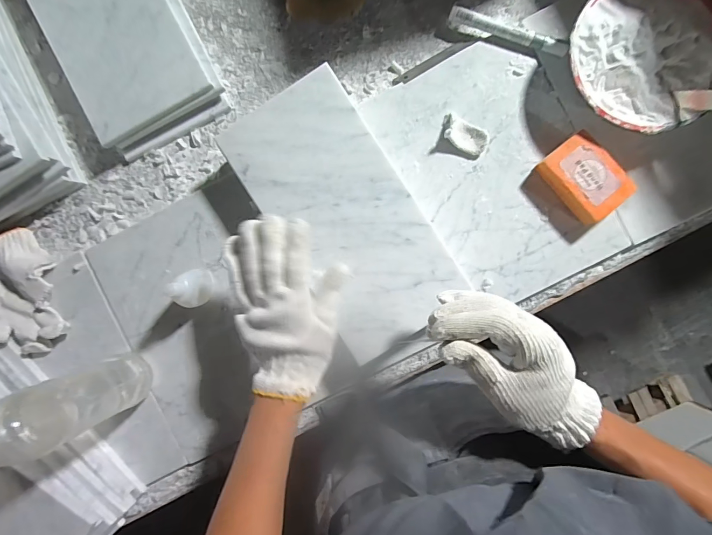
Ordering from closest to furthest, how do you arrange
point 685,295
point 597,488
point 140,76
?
1. point 597,488
2. point 140,76
3. point 685,295

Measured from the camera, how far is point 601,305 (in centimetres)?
122.5

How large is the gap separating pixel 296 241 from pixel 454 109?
0.27 meters

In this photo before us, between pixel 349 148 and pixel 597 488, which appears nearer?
pixel 597 488

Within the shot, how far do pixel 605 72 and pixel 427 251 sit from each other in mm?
277

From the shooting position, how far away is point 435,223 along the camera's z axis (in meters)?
0.44

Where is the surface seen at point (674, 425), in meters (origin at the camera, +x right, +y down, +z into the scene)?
(0.887, 0.440, 1.002)

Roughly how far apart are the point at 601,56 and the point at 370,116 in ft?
0.85

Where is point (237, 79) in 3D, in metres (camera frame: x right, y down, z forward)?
(-0.154, -0.243, 0.467)

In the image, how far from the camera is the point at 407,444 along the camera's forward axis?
316mm

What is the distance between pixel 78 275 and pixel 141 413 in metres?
0.20

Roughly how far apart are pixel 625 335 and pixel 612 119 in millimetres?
1116

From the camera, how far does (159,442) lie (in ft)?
1.51

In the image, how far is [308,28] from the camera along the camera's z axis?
0.46 metres

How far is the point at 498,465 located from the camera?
29.5cm

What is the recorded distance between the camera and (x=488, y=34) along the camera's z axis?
44.5 centimetres

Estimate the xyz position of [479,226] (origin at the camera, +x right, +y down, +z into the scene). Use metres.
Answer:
(0.151, -0.050, 0.440)

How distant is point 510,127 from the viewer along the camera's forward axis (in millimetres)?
439

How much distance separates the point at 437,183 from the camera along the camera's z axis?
44.1 centimetres

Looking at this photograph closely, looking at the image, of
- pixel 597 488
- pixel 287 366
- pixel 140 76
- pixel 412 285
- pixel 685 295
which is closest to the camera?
pixel 597 488

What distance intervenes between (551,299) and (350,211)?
0.899ft

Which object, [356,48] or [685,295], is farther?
[685,295]

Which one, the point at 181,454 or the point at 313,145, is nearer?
the point at 313,145
